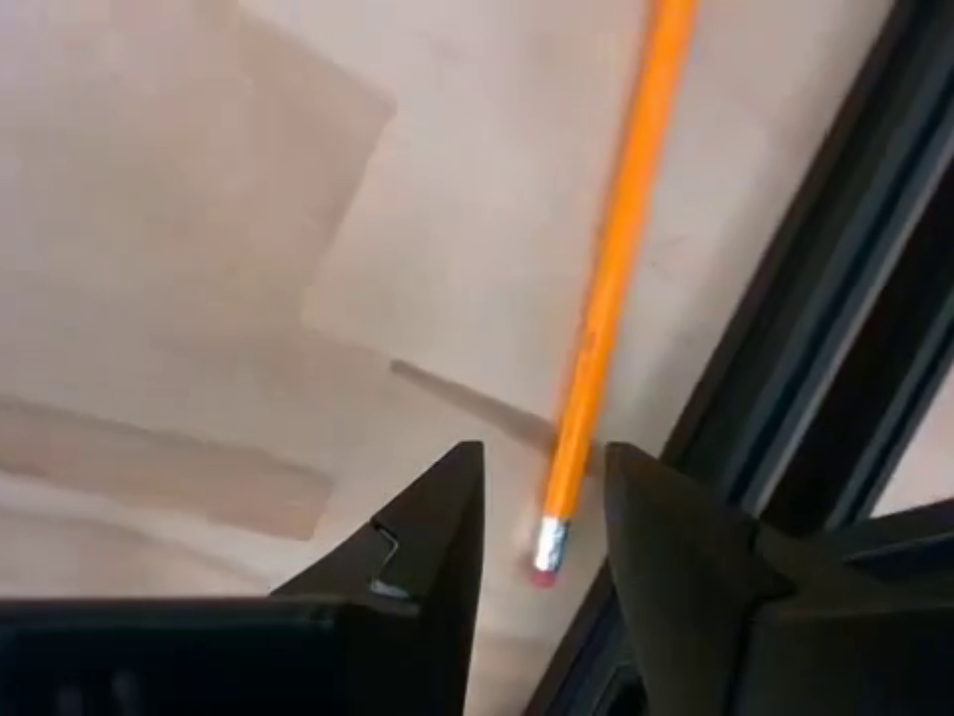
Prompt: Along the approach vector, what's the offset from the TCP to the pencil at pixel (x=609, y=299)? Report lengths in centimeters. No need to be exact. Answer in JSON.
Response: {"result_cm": 5}

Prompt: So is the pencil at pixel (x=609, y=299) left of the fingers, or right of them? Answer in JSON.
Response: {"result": "right"}

